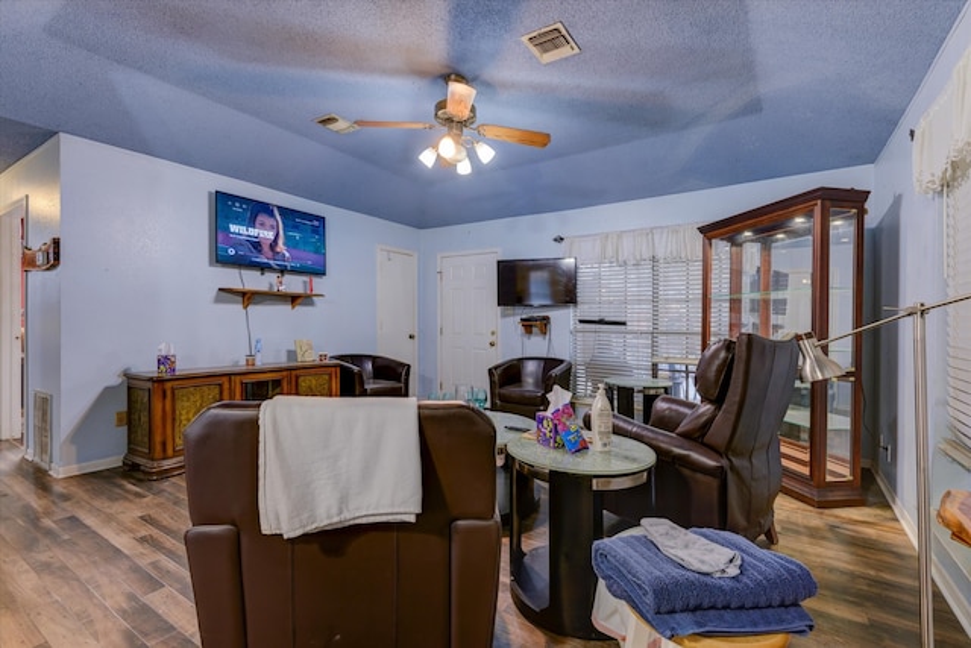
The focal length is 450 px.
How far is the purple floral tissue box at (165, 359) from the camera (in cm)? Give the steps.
Edges: (166, 343), (166, 376)
Actual size ≈ 25.7 cm
Size in the image = 376 - 343 = 33 px
Depth = focal length * actual size / size in the image = 450 * 25.7 / 33 = 350.5 cm
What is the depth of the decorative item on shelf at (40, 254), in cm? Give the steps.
Edges: (21, 254), (60, 254)
Actual size ≈ 29.1 cm
Size in the image = 60 - 21 = 39 px
Depth = focal length * actual size / size in the image = 450 * 29.1 / 39 = 335.8 cm
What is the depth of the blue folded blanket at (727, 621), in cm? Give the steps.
Edges: (648, 623), (812, 619)
Actual size ≈ 35.0 cm
Size in the image = sqrt((812 - 648)^2 + (623 - 619)^2) = 164 px
Depth = focal length * actual size / size in the image = 450 * 35.0 / 164 = 96.0 cm
